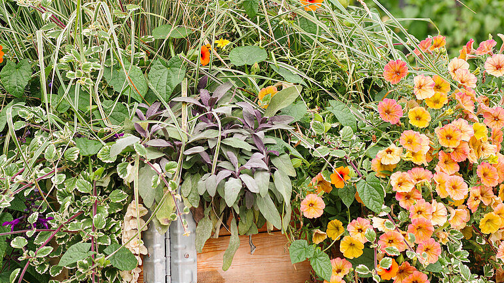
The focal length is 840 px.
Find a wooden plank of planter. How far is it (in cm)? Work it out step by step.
Location: (250, 264)
Edge pixels: (196, 269), (308, 263)
Size in the image = sqrt((308 - 196)^2 + (269 - 263)^2) = 112 px
True size: about 15.0 cm
Distance from the camera = focal length * true size / size in the image = 840 * 15.0 / 112 = 112.5 cm
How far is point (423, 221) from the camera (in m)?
1.10
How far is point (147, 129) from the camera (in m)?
1.12
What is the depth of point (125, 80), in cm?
117.8
